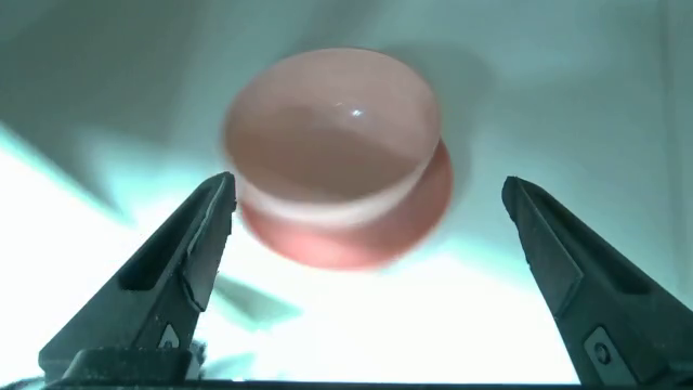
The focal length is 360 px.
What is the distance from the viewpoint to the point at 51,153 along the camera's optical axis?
33.6 cm

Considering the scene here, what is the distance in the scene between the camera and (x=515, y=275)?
0.239 metres

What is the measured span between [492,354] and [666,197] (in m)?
0.178

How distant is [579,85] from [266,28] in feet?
1.137

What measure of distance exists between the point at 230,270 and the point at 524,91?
305mm

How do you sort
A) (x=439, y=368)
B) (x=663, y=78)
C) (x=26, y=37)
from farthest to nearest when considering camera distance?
(x=26, y=37) → (x=663, y=78) → (x=439, y=368)

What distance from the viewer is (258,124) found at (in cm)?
28.3

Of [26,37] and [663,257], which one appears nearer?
[663,257]

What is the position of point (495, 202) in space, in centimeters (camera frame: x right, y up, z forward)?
(11.5, -0.6, 27.2)

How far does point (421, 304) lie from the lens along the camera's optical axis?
9.27 inches

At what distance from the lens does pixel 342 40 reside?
40.4cm

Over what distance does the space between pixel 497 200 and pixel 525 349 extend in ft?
0.351

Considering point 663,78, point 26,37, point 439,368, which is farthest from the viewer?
point 26,37

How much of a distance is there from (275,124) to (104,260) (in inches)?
6.76

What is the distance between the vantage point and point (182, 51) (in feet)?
1.337

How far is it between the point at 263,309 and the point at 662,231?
28.2 cm

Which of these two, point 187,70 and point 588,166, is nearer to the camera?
point 588,166

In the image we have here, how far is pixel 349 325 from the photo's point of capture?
0.771ft

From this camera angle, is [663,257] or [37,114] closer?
[663,257]

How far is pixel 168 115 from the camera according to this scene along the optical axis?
35.5 cm

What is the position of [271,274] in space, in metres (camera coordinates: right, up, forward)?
(-0.054, -0.058, 0.258)

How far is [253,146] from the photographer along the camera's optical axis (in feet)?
0.913

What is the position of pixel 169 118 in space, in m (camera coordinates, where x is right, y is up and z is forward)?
(-0.177, 0.076, 0.353)
